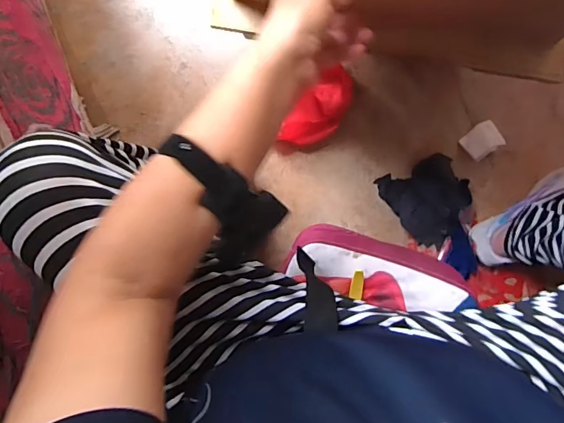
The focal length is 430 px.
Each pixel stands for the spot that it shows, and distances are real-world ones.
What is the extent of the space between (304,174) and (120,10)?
0.45m

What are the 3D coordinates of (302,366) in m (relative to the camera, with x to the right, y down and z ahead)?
(0.013, 0.100, 0.279)

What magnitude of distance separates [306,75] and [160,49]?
1.855 feet

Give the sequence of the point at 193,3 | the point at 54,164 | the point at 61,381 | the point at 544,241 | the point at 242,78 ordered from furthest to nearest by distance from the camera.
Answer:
the point at 193,3, the point at 544,241, the point at 54,164, the point at 242,78, the point at 61,381

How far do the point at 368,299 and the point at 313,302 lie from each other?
0.15m

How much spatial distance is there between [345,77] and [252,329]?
0.51 meters

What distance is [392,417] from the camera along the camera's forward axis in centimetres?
25.3

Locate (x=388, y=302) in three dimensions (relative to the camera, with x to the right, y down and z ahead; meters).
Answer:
(0.132, 0.113, 0.536)

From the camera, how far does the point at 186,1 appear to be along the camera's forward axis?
1.05 meters

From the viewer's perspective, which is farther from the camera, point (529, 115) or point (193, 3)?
point (193, 3)

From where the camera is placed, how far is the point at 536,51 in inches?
20.14

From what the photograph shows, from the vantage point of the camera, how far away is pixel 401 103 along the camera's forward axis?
0.81 meters

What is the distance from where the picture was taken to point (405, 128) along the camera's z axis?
0.82 meters

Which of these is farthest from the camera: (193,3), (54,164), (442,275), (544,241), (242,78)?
(193,3)

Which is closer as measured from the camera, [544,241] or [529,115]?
[544,241]

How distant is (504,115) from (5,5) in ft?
2.65

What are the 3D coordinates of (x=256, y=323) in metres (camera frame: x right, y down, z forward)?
(-0.024, 0.104, 0.402)

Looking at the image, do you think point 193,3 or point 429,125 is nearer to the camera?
point 429,125

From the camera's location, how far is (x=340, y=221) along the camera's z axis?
814 millimetres

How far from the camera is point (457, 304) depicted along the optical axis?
20.91 inches

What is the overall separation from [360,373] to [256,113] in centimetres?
19.3

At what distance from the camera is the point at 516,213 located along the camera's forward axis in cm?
72.4

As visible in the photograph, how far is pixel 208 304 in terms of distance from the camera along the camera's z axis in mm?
387
